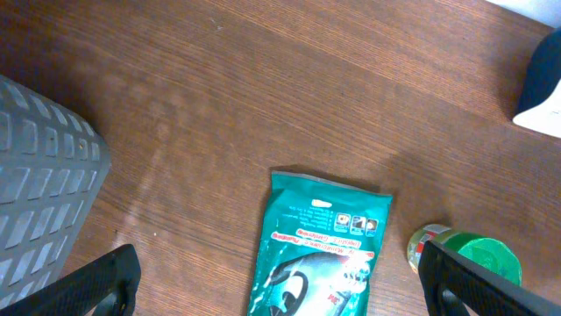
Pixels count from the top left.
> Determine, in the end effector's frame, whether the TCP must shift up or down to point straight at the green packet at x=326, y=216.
It's down in the gripper's frame.
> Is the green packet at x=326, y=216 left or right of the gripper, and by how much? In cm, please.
Probably 5.0 centimetres right.
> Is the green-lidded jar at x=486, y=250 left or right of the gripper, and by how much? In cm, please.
Probably 18.7 centimetres right.
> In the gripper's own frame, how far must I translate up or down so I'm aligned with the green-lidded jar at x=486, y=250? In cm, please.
The gripper should go 11.6 centimetres down.
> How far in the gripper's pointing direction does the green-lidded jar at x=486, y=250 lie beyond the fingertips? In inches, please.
Approximately 4.9 inches.
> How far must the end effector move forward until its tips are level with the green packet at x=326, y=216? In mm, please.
About 181 millimetres.
